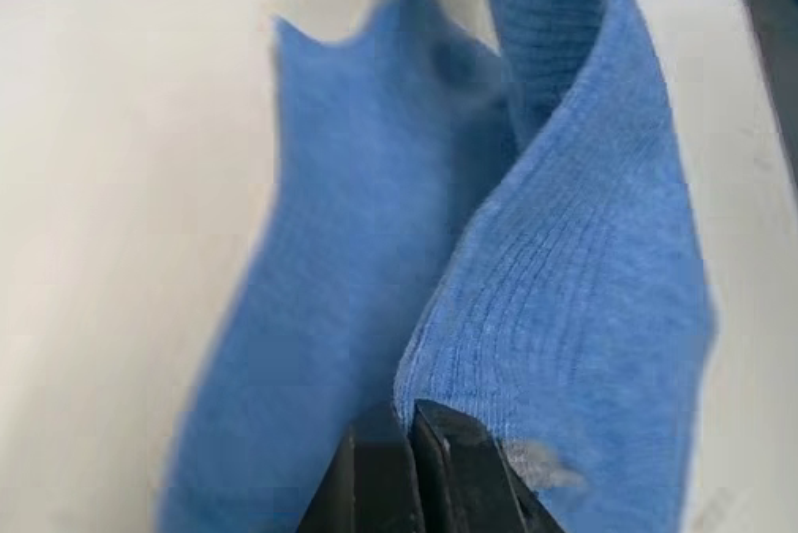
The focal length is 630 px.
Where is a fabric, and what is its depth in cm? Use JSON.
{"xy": [481, 245], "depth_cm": 11.1}
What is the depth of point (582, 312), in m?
0.124
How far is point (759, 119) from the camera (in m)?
0.220
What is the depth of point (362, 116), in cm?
18.3
